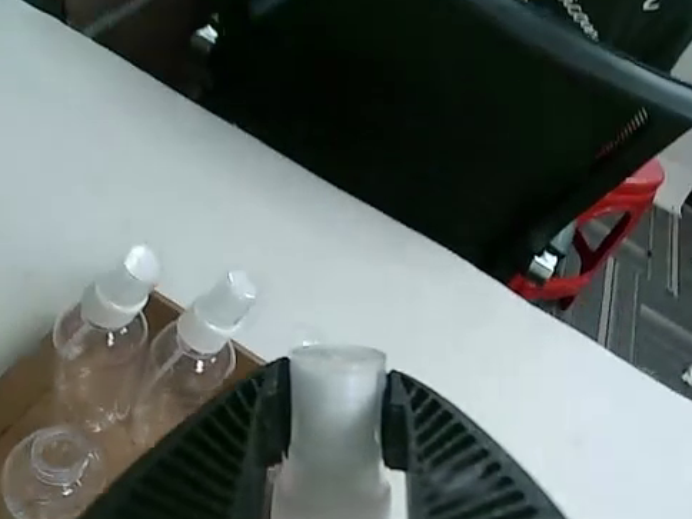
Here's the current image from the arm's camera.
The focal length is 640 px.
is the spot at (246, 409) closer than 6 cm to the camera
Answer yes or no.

No.

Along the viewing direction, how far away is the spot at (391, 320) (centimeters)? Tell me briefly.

About 47.5 cm from the camera.

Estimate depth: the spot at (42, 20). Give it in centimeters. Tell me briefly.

Close to 55.4 cm.

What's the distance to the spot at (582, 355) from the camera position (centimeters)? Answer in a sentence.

Its depth is about 51.5 cm.

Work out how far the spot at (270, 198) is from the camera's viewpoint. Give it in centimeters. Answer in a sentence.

It's 51.2 cm away.

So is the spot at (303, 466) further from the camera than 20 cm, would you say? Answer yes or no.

No.

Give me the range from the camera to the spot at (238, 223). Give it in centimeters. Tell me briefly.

Roughly 48.6 cm.

